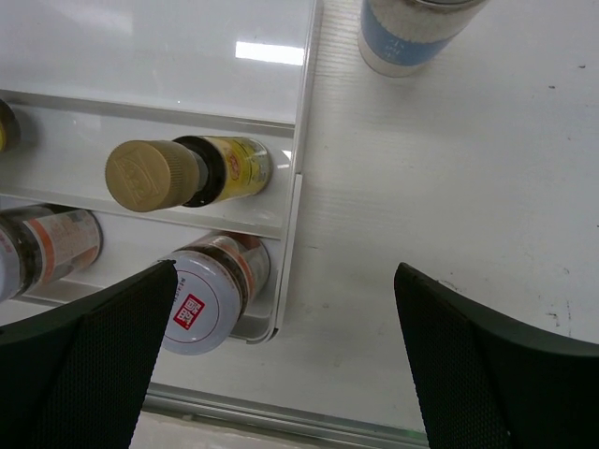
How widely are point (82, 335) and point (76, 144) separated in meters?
0.271

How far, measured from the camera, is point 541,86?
0.258 metres

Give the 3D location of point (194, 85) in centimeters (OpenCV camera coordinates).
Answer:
(-8.2, -11.2, 28.1)

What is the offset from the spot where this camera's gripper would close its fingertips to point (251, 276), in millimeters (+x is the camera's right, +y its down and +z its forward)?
(-26, 15, 97)

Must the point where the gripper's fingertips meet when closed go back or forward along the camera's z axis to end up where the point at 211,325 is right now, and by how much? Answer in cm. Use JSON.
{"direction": "forward", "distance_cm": 6.1}

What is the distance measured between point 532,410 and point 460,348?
0.086 feet

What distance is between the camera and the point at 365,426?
33.5cm

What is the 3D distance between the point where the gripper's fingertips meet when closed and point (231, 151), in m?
0.086

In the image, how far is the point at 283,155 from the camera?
28.4 cm

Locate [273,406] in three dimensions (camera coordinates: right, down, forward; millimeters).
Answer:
(-24, 166, 342)

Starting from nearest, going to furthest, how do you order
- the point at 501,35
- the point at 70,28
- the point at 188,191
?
the point at 188,191
the point at 501,35
the point at 70,28

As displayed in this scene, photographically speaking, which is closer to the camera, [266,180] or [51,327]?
[51,327]

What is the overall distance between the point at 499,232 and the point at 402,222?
0.074 meters

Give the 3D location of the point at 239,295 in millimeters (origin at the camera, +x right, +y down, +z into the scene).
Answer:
(-36, 38, 215)

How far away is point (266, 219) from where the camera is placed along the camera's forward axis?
0.970 feet

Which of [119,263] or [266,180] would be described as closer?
[266,180]

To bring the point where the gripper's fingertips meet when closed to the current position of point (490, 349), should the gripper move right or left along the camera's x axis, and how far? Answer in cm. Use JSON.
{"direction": "right", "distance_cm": 4.5}

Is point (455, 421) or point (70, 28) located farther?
point (70, 28)

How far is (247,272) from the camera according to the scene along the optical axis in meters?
0.240

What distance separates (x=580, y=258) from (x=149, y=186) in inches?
12.22

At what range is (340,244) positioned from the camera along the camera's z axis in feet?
0.983

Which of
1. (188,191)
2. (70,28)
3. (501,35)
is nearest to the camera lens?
(188,191)

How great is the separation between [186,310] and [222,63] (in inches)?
7.26

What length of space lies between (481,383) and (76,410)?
0.092 meters

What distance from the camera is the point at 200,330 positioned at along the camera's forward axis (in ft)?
0.695

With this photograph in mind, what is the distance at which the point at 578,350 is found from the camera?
6.4 centimetres

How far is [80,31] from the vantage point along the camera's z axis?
0.930 feet
